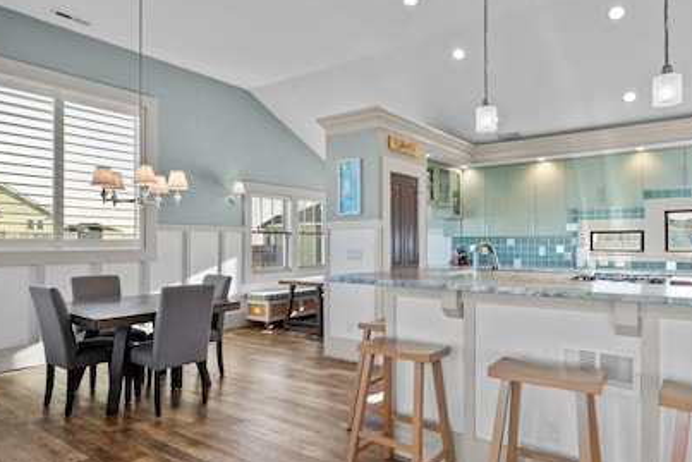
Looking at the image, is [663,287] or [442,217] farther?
[442,217]

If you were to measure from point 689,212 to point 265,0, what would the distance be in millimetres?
4917

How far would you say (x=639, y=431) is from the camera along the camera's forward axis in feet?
5.89

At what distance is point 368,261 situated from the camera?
467 centimetres

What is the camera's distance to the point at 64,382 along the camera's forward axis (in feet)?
14.3

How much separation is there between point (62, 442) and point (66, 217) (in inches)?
111

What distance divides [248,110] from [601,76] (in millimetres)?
4600

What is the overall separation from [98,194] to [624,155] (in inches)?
235

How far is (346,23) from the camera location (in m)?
4.38

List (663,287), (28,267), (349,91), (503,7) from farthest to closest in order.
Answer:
(349,91), (28,267), (503,7), (663,287)

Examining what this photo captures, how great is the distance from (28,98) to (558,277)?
512cm

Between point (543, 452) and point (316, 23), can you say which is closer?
point (543, 452)

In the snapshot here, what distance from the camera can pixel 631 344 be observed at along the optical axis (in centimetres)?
183

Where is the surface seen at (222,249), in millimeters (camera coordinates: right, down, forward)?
(-1631, 257, 6433)

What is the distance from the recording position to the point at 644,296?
5.37 ft

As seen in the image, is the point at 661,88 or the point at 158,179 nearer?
the point at 661,88

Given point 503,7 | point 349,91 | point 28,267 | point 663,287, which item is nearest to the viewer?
point 663,287

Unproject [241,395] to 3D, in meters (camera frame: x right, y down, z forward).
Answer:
(-0.79, 1.29, 3.69)

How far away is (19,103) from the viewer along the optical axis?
188 inches

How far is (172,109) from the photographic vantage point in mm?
5910

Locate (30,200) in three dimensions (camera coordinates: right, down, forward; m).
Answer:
(-3.06, -0.30, 4.84)

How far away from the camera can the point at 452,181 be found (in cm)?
609

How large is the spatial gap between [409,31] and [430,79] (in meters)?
0.77
